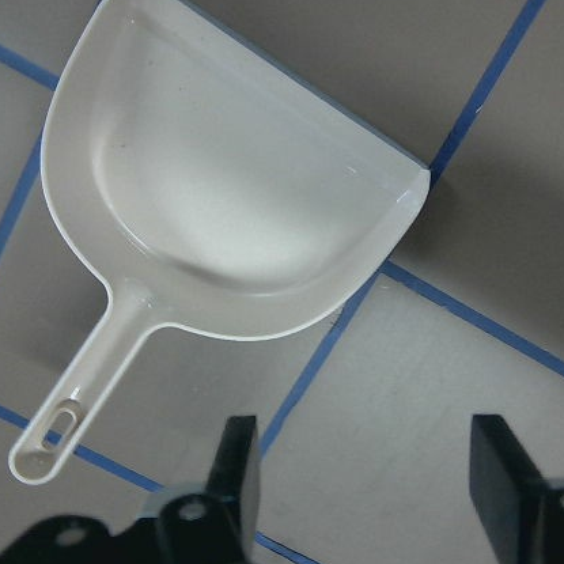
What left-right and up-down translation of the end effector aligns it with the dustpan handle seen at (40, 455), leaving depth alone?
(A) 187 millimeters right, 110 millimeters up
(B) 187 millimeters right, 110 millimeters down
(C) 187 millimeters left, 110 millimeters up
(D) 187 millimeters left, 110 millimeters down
D
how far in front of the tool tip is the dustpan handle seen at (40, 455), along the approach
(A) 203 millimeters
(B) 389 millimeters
A
